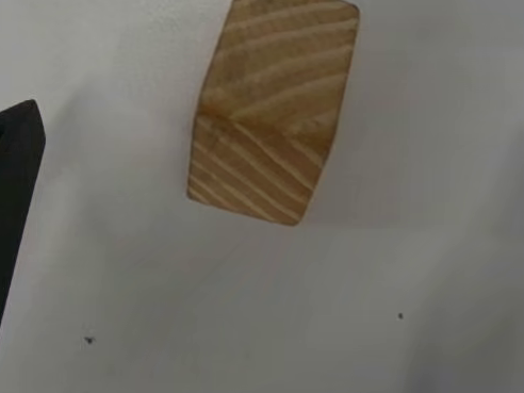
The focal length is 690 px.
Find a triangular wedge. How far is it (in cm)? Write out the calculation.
Pixel: (273, 103)
Endpoints: (202, 83), (338, 119)
Size in the image = √((338 - 202)² + (119 - 83)²) = 141 px
Real size ≈ 2.4 cm
Depth = focal length · real size / size in the image = 690 · 2.4 / 141 = 11.7 cm
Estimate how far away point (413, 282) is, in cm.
14.7
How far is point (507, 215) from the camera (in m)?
0.14
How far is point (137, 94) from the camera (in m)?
0.14
